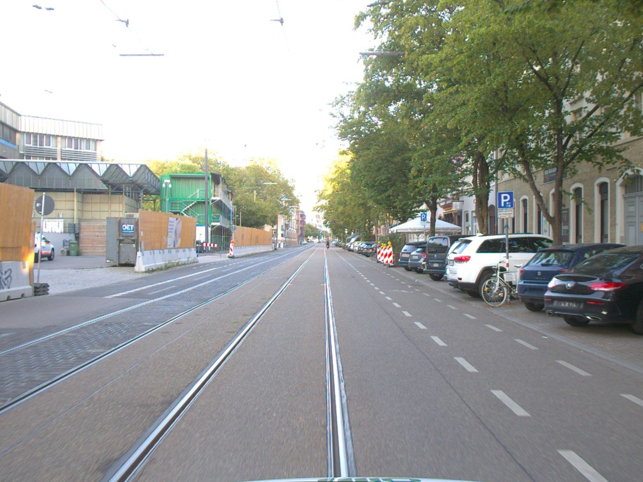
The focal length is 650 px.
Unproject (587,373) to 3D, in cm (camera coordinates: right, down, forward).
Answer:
(324, 154, 784)

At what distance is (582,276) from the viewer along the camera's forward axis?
1107cm

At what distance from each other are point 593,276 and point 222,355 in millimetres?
6367

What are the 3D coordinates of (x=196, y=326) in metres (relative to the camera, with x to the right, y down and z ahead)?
(-2.22, 1.46, 11.63)

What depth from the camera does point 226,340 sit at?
10060 millimetres

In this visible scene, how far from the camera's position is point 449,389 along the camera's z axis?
683cm

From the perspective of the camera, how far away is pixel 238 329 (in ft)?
37.0

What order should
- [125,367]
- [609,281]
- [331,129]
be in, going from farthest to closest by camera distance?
1. [331,129]
2. [609,281]
3. [125,367]

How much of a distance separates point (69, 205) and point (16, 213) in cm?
5577

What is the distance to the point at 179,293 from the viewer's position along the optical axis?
63.9ft

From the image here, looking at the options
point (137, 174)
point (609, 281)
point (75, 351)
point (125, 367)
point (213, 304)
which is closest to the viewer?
point (125, 367)

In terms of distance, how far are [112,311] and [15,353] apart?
17.5ft

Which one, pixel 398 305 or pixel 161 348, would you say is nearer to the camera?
pixel 161 348

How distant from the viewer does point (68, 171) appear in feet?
221

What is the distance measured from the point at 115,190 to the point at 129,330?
2508 inches

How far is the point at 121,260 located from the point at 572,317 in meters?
29.3

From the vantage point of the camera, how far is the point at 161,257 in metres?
36.6

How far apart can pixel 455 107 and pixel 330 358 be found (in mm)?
11265

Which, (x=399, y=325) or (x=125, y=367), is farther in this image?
(x=399, y=325)

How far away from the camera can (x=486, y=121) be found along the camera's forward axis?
17034 mm

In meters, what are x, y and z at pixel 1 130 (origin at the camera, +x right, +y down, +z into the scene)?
(-36.40, -11.98, 74.53)

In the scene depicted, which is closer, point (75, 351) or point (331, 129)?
point (75, 351)

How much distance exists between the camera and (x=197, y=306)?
15.4 meters
